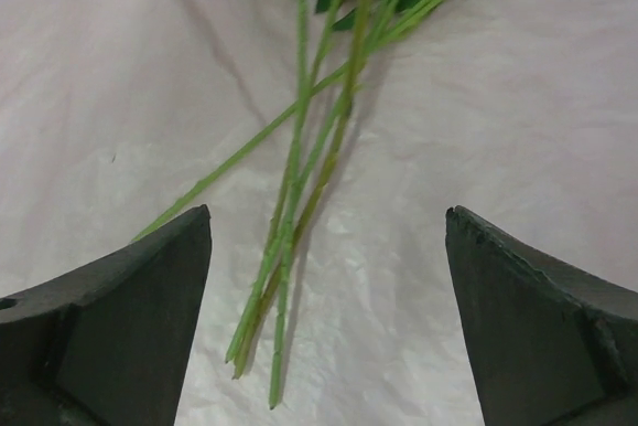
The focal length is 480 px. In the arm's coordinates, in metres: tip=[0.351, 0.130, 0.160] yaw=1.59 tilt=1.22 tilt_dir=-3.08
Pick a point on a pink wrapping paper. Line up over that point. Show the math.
Pink wrapping paper: at (562, 116)
Spot straight below the gripper: (357, 270)
Error right in the picture: about 0.133 m
Error up in the picture: about 0.093 m
Picture right, in the arm's axes = (cos(yaw), sin(yaw)) = (cos(1.59), sin(1.59)) = (-0.019, 1.000)
Picture up, in the arm's axes = (-sin(yaw), cos(yaw)) = (-1.000, -0.019)
Move = error right * picture right + error up * picture up = 0.133 * (-0.019, 1.000) + 0.093 * (-1.000, -0.019) = (-0.096, 0.131) m
Goal = tip + move = (0.351, 0.130) + (-0.096, 0.131) = (0.255, 0.261) m
Distance to move = sqrt((-0.096)^2 + 0.131^2) = 0.162 m
Already lined up (within 0.02 m)? 0.162 >= 0.02, so no
